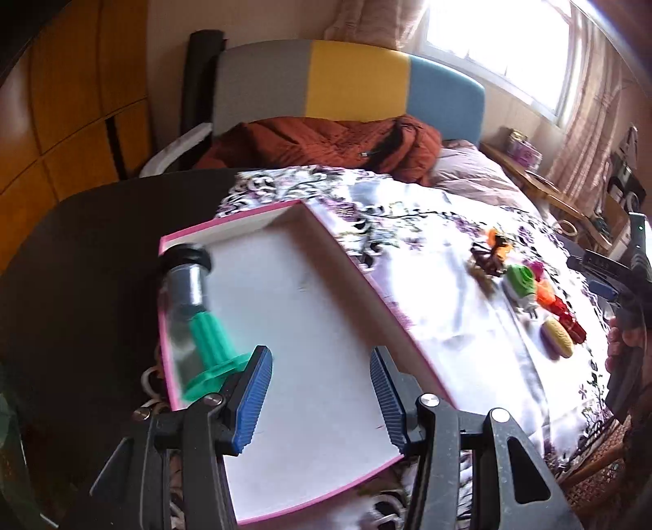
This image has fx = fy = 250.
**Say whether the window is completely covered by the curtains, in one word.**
No

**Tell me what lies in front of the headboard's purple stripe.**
The headboard has no purple stripe; its panels are grey, yellow and blue.

**From where this photo was taken, how far away is the pink-rimmed white tray at column 232, row 222? Give it in inches.**
11.4 in

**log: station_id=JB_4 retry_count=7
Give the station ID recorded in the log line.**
JB_4

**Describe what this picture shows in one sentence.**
A gripper reaches towards a white tray with a pink rim, with a green and grey object at its edge, beside a patterned cloth holding small colourful items, with a cushioned headboard and a bright window behind.

**hey which is further back, the point at column 503, row 320 or the rust-red jacket at column 326, row 143**
the rust-red jacket at column 326, row 143

